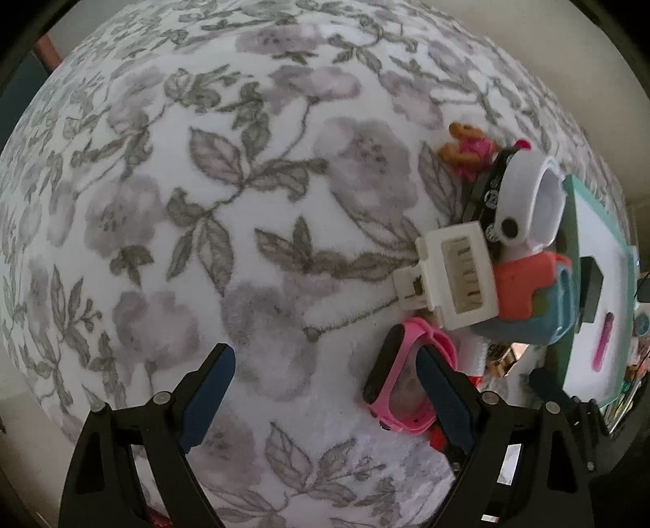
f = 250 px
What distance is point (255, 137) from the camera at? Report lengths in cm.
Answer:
Looks like 13.1 cm.
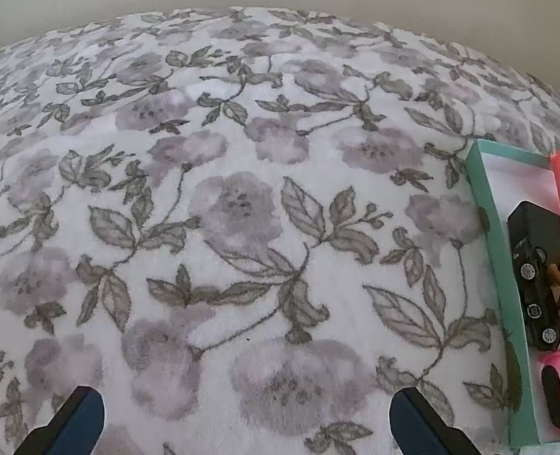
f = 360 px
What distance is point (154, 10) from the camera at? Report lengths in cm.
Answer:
Looks like 50.7 cm.
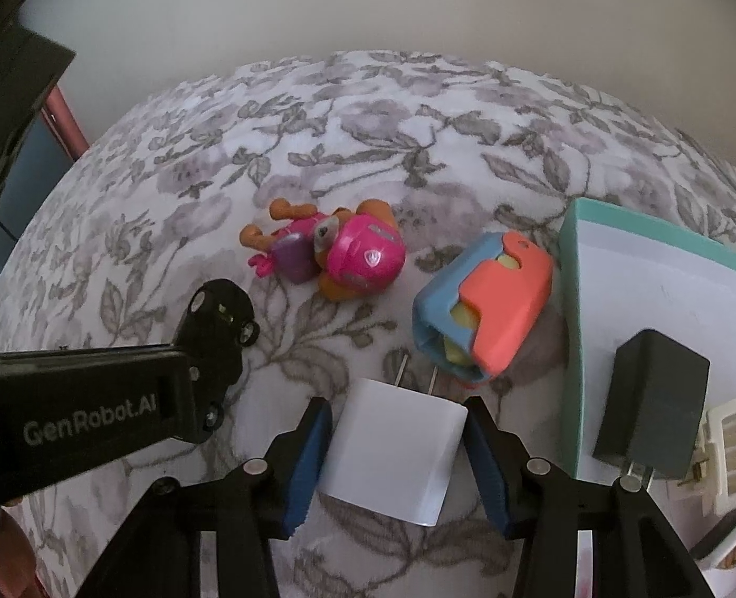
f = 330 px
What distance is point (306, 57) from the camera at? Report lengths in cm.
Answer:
Looks like 37.3 cm.
